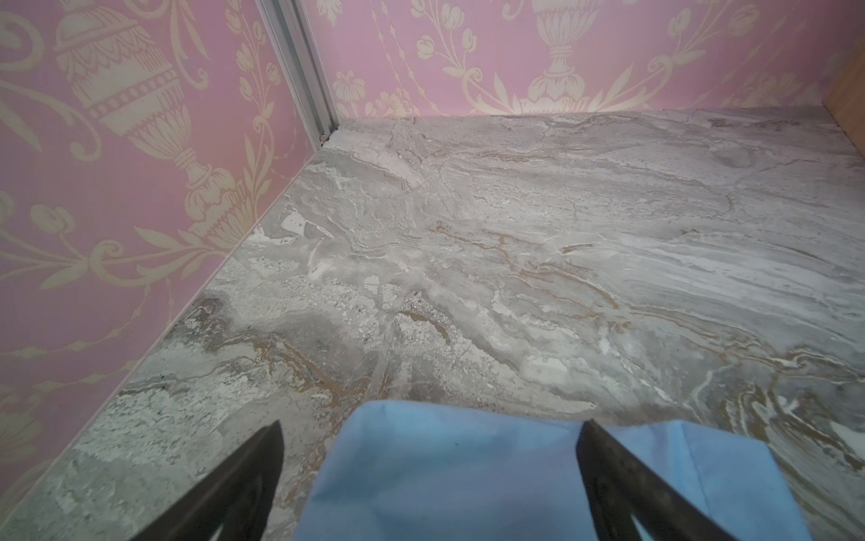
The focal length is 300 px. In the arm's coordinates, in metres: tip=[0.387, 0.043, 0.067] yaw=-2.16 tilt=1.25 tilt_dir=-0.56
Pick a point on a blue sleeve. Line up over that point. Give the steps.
Blue sleeve: pixel (467, 478)
Where the gripper would land: (438, 470)
Error right in the picture ≈ 0.011 m
Error up in the picture ≈ -0.002 m
Picture right, in the arm's axes = (cos(yaw), sin(yaw)) = (cos(-2.16), sin(-2.16)) = (-0.556, -0.831)
Picture up, in the arm's axes = (-sin(yaw), cos(yaw)) = (0.831, -0.556)
Move = error right * picture right + error up * picture up = 0.011 * (-0.556, -0.831) + (-0.002) * (0.831, -0.556) = (-0.008, -0.008) m
Goal = tip + move = (0.387, 0.043) + (-0.008, -0.008) = (0.379, 0.035) m
Distance to move = sqrt((-0.008)^2 + (-0.008)^2) = 0.011 m
Lined up already (within 0.02 m)? 0.011 < 0.02, so yes
